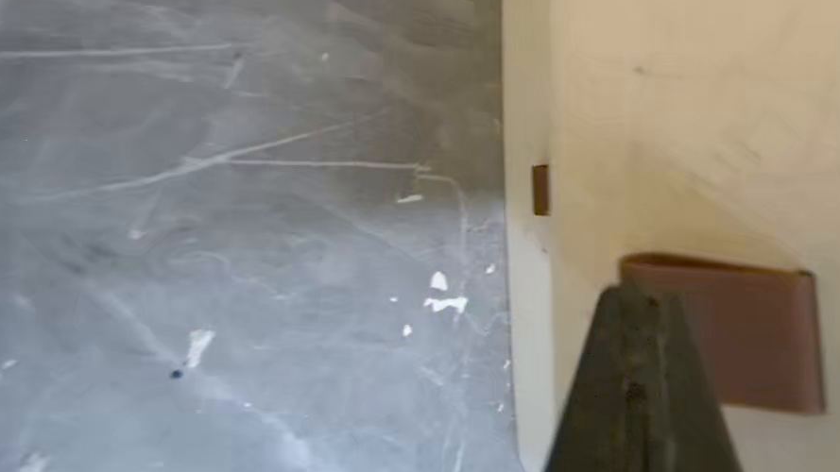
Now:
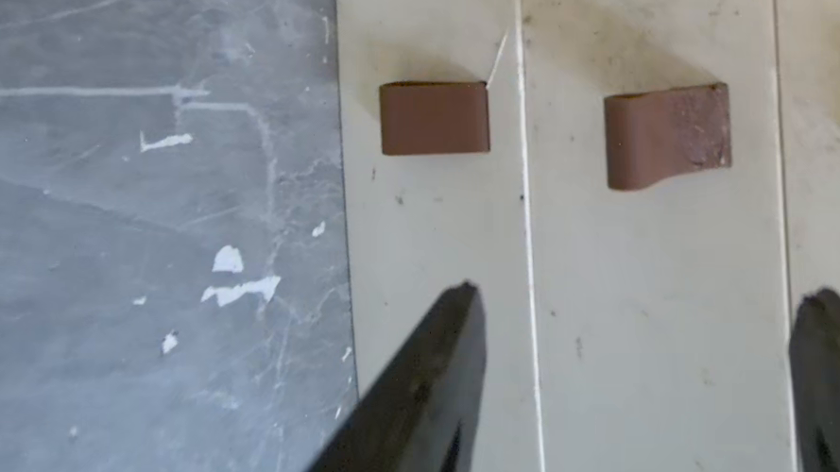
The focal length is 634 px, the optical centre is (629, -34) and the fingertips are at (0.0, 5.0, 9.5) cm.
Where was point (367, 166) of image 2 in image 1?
[522, 224]
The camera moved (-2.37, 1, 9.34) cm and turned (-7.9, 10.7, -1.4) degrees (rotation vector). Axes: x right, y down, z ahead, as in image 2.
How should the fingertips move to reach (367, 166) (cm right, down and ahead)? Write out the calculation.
Match in image 1: (522, 224)
Lens distortion: small, but non-square pixels can throw off triangulation
Depth ≈ 21.5 cm
Right of the camera ≈ -8.9 cm
Down from the camera ≈ 6.4 cm
From the fingertips = (right, down, depth) - fingertips = (-8.9, 6.4, 21.5) - (0.0, 5.0, 9.5) = (-8.9, 1.4, 12.0) cm
Would the fingertips close on that exact spot? no
